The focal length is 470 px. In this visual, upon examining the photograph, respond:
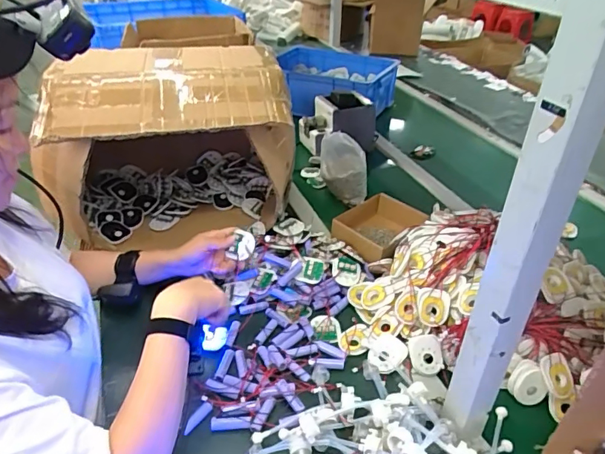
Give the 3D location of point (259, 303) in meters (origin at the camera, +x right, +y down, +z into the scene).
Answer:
(-0.072, 0.131, 0.807)

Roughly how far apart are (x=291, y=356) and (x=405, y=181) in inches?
29.96

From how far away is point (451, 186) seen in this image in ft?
4.70

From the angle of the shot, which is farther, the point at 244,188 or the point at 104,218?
the point at 244,188

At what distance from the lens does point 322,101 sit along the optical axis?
1.33 metres

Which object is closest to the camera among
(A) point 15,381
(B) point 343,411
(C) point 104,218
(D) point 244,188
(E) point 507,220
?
(E) point 507,220

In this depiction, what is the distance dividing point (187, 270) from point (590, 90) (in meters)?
0.66

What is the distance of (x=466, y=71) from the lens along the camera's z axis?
225.1 centimetres

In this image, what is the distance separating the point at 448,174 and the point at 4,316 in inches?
47.79

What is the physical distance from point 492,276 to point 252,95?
57.7cm

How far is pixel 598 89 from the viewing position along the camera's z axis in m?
0.33

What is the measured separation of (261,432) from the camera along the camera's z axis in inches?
23.64

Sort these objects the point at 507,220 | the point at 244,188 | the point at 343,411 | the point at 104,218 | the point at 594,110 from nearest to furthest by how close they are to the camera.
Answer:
the point at 594,110
the point at 507,220
the point at 343,411
the point at 104,218
the point at 244,188

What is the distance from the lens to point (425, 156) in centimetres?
141.9

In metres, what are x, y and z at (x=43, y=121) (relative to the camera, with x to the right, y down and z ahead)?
(-0.418, -0.171, 0.783)

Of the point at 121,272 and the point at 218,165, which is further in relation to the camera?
the point at 218,165

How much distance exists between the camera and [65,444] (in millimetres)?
473

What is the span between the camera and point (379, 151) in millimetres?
1485

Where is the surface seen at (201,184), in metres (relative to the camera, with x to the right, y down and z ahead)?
(-0.236, -0.098, 1.109)

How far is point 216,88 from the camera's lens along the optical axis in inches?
34.19

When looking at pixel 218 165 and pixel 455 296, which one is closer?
pixel 455 296

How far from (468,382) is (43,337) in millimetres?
490

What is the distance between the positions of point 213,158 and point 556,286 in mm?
809
